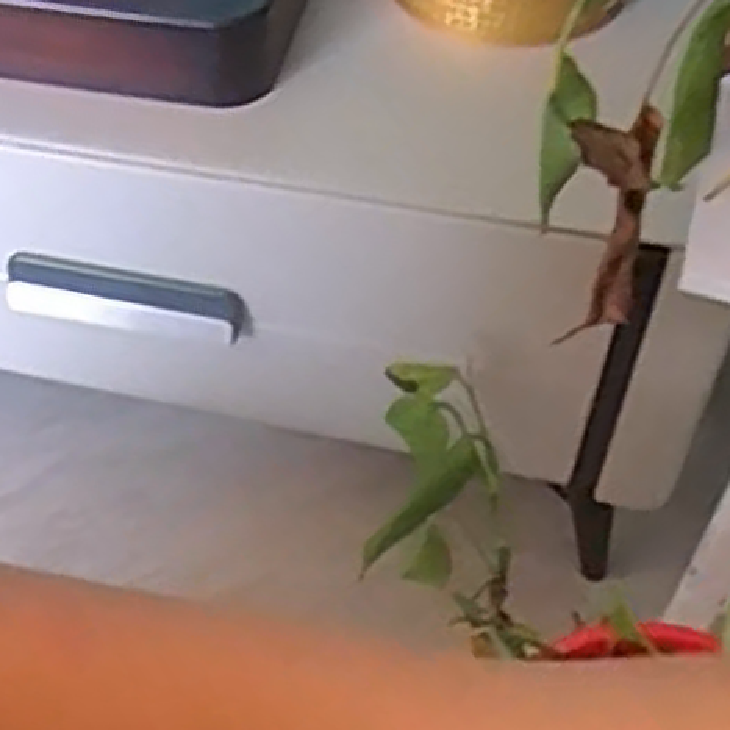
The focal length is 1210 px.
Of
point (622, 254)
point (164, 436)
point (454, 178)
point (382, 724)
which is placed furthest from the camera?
point (164, 436)

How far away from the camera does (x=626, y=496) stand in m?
0.802

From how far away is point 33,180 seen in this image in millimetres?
684

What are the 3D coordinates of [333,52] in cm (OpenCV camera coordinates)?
(-1.8, -18.5, 70.2)

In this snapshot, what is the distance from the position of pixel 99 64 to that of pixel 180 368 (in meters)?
0.203

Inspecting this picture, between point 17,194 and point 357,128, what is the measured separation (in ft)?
0.675

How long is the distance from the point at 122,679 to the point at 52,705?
1.7 centimetres

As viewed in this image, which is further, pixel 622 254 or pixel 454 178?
pixel 454 178

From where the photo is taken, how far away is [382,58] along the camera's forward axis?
27.48 inches

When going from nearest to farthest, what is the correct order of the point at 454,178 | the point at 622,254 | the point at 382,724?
the point at 382,724
the point at 622,254
the point at 454,178

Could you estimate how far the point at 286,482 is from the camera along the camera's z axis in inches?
39.71

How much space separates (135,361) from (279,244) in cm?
15.3

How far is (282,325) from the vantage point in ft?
2.407

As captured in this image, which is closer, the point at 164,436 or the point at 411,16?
the point at 411,16

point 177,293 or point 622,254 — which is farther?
point 177,293

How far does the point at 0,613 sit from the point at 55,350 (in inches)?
20.81

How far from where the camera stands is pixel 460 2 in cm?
69.7

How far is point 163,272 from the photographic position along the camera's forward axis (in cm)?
72.4

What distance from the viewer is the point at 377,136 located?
68.8 cm

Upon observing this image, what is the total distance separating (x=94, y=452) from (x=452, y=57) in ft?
1.735

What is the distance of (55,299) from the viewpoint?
74.0cm

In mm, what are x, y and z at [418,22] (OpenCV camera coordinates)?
(32, -203, 708)

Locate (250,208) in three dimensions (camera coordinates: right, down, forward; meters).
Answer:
(-0.063, -0.087, 0.665)
